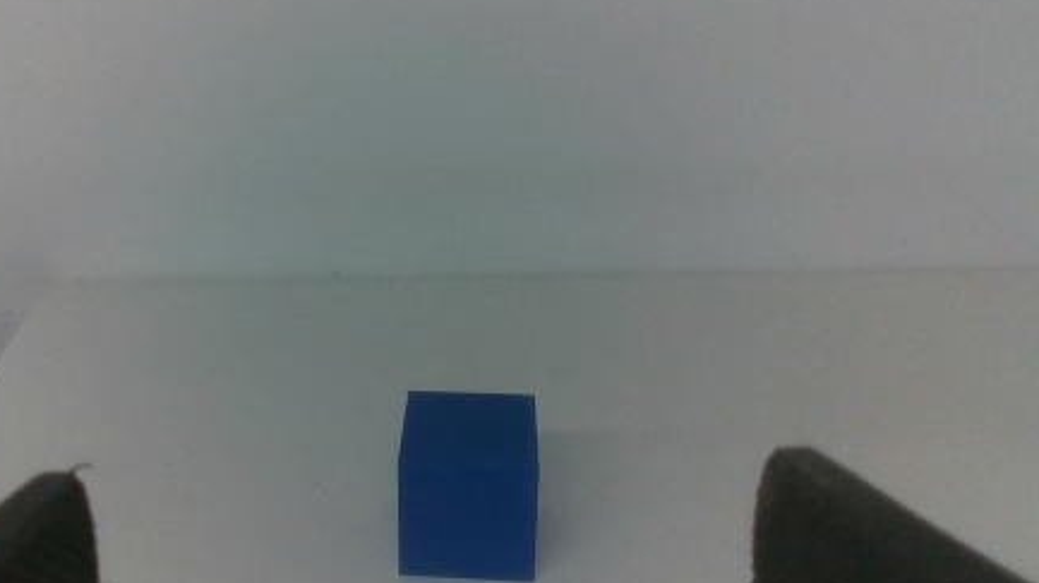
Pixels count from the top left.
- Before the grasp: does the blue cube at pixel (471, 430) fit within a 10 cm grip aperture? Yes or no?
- Yes
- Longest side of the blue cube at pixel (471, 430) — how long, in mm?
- Around 68 mm
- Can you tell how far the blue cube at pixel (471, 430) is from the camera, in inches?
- Around 15.8 in
